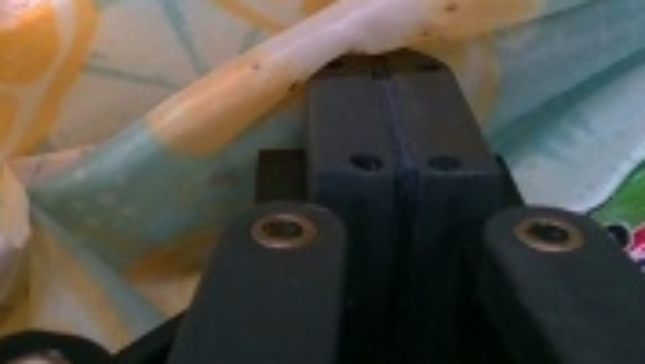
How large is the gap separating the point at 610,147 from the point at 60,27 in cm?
6.2

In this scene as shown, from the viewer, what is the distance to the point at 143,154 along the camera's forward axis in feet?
0.278

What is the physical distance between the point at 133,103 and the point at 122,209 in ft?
0.044

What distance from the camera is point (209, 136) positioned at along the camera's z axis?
8.3 centimetres

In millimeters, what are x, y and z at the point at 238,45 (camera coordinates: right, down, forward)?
(-10, -16, 89)

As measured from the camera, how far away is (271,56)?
83 millimetres

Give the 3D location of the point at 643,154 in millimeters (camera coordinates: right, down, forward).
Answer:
(36, -3, 88)

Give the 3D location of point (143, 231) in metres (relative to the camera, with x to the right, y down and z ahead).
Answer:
(-0.019, 0.005, 0.085)

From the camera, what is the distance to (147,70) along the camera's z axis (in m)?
0.090

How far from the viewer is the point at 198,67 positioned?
0.088 m

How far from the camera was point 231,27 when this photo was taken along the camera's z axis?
0.295ft

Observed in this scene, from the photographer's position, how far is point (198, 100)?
83 millimetres

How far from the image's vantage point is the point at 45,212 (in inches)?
3.27

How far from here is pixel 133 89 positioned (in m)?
0.090
